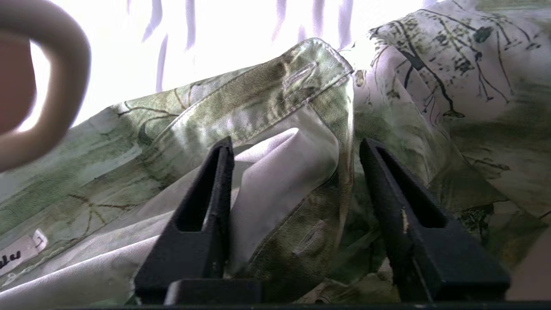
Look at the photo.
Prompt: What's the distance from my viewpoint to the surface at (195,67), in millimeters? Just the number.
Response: 347

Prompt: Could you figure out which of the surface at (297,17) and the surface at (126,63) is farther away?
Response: surface at (126,63)

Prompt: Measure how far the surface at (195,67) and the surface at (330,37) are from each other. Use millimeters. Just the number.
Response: 186

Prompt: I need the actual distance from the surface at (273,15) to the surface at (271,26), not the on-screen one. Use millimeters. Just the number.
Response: 10

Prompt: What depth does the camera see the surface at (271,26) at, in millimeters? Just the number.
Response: 264

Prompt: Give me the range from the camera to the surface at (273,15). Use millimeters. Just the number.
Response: 262

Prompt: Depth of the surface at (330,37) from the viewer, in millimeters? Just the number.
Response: 235

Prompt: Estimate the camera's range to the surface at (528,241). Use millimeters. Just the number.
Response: 194

